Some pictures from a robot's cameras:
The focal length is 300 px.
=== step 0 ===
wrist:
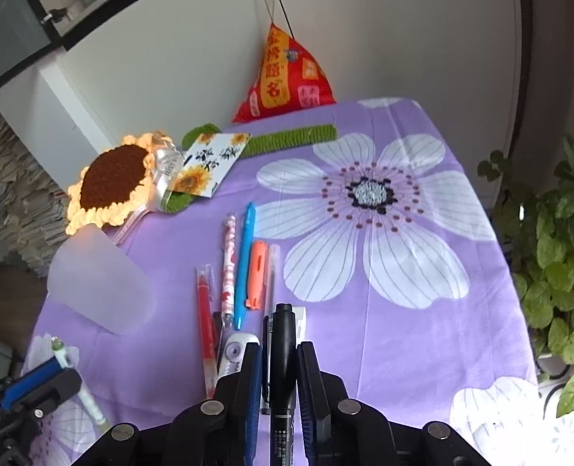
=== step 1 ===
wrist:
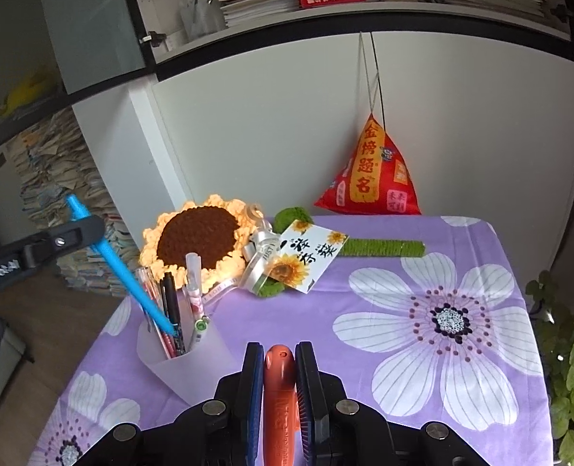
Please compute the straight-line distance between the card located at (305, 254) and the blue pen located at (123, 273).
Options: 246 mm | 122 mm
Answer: 246 mm
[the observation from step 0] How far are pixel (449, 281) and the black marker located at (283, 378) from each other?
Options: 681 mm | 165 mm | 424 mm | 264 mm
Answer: 165 mm
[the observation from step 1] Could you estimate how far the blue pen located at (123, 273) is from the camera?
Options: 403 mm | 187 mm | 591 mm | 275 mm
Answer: 187 mm
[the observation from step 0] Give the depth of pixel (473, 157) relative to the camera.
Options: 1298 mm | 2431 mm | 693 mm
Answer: 693 mm
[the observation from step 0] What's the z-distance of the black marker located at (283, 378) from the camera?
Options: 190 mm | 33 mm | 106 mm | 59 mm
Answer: 106 mm
